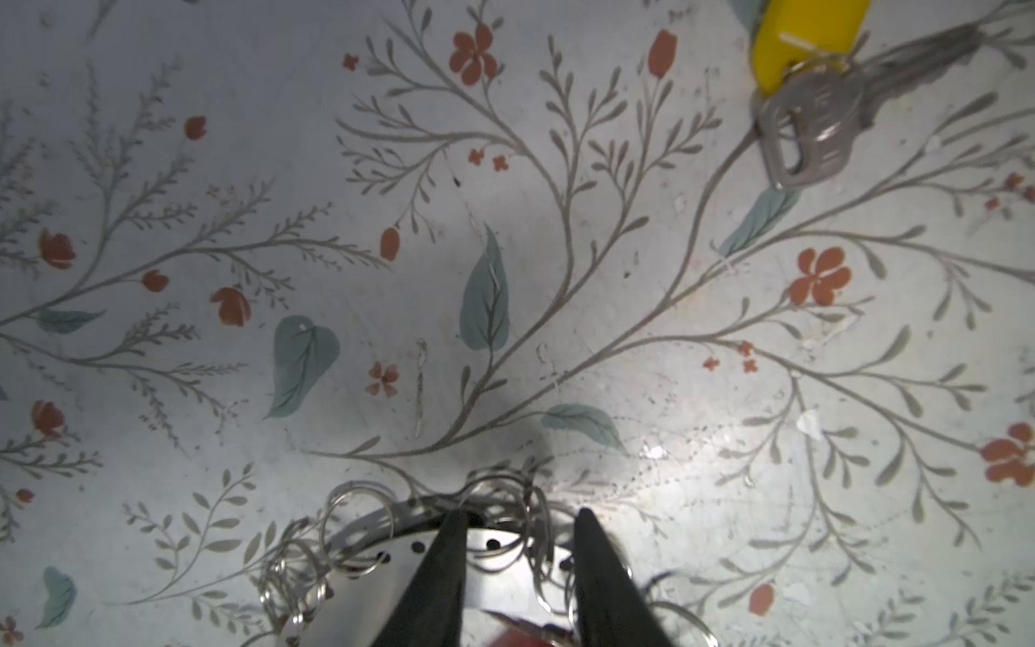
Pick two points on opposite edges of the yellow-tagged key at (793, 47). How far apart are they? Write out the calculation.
Actual span ≈ 2.2 cm
Opposite edges: (754, 47), (851, 47)
Span in pixels = 851 - 754 = 97 px
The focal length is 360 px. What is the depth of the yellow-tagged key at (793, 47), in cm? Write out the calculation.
Depth = focal length * actual span / span in pixels = 360 * 2.2 / 97 = 8.2 cm
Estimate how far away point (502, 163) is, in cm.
9.8
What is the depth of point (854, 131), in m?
0.090
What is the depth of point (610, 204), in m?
0.098
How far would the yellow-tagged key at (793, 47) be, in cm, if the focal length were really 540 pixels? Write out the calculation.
Depth = focal length * actual span / span in pixels = 540 * 2.2 / 97 = 12.2 cm
